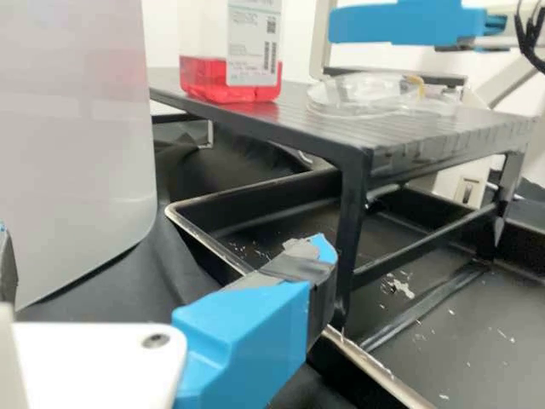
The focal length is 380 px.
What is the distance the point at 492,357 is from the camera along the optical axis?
26.7 centimetres

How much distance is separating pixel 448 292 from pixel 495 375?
8.4 cm

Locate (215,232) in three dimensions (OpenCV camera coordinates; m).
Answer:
(-0.056, 0.027, 0.391)

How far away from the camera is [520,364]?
26.3 centimetres

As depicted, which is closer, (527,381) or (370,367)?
(370,367)

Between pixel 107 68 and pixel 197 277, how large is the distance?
0.553 ft

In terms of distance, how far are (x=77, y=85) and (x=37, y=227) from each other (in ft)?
0.335

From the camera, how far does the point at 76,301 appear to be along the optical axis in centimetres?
29.3

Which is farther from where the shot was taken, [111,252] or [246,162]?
[246,162]

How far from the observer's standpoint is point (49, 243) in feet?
0.920

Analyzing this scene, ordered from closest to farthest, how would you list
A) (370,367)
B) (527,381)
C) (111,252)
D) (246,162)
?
(370,367) → (527,381) → (111,252) → (246,162)

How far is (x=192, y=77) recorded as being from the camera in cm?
31.6

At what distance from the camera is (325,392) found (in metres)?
0.228

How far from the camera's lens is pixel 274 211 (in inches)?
17.33

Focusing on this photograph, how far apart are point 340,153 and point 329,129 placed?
3.2 centimetres

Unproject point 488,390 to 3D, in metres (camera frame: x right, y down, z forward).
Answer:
(0.136, 0.115, 0.241)

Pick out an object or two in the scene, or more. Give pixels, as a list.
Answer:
- dish (375, 89)

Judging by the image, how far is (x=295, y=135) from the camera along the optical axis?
223mm
